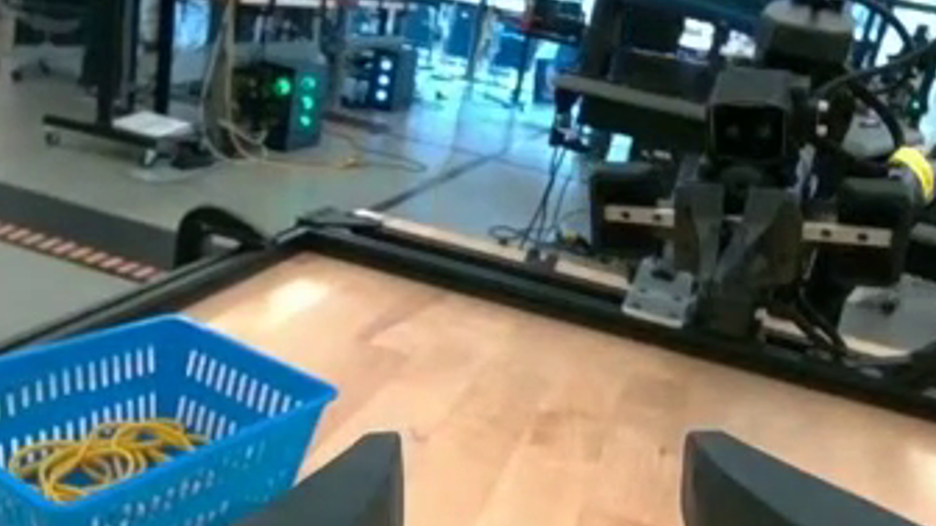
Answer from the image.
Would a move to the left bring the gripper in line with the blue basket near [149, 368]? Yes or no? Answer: Yes.
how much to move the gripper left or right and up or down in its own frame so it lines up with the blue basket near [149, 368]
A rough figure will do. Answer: 7 in to the left; 5 in down.
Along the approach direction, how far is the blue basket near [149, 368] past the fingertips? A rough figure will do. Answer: 13 in.
